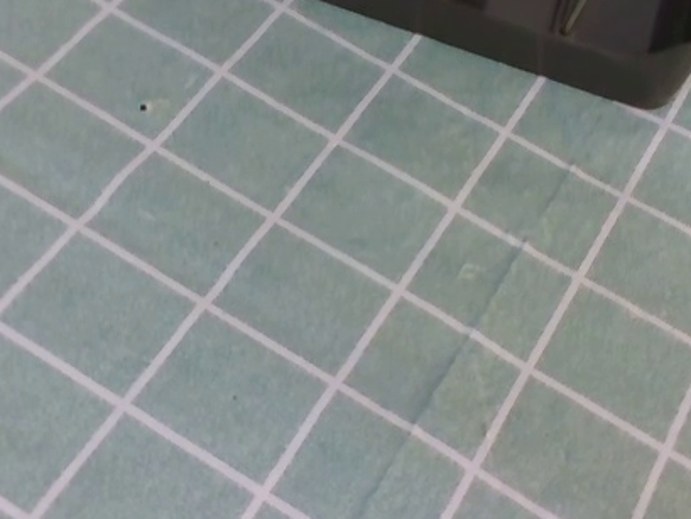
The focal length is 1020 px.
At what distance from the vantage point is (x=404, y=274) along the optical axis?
13.04 inches

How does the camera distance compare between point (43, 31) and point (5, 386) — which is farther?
point (43, 31)

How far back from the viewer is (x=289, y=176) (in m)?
0.344

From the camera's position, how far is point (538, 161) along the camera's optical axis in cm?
36.2

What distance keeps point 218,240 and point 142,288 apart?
0.029m

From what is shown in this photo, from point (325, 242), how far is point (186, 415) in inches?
2.88

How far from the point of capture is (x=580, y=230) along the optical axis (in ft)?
1.148

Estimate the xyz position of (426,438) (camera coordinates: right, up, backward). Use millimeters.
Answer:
(24, -53, -305)

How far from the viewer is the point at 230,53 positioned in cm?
36.6

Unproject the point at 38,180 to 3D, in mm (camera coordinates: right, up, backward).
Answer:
(-98, 25, -330)

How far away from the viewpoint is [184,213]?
33.1cm

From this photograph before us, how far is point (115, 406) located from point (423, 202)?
12.2 cm

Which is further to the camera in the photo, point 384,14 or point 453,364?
point 384,14

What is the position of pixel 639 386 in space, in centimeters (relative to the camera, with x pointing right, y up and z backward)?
(9.3, -4.0, -32.4)

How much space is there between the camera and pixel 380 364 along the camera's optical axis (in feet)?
1.033

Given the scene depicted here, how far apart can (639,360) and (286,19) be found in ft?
0.574

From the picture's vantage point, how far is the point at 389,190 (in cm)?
34.7

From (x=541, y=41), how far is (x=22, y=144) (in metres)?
0.183

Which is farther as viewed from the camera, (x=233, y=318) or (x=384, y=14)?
(x=384, y=14)

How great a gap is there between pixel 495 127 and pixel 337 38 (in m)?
0.067

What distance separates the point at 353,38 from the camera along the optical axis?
37.8 cm
